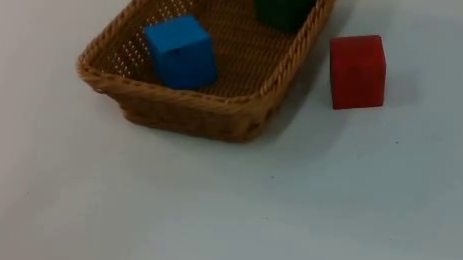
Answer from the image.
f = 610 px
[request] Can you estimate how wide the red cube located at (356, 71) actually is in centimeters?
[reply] 5.0cm
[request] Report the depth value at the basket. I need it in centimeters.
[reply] 54.8cm
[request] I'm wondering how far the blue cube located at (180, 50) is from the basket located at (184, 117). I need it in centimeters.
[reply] 6.9cm
